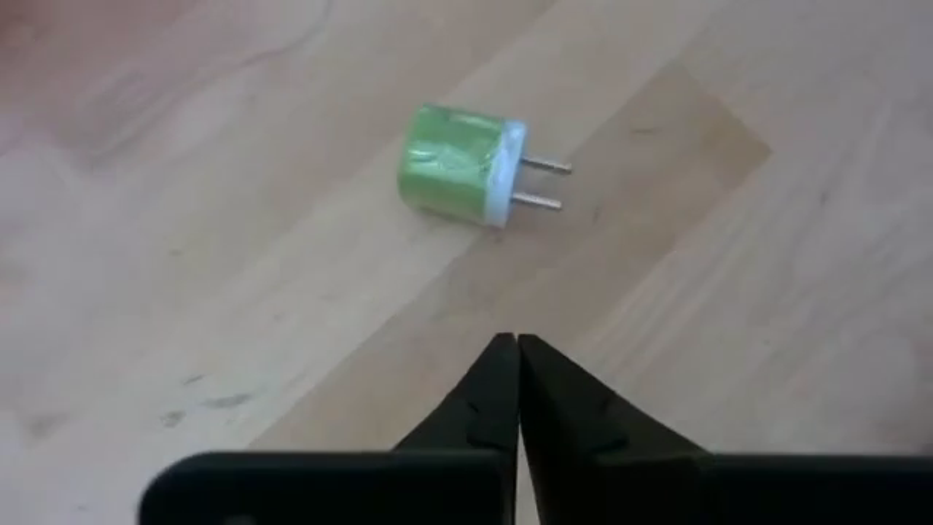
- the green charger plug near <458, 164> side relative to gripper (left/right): left
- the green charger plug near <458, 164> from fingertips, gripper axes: left 1.4 cm, up 3.7 cm and forward 4.2 cm
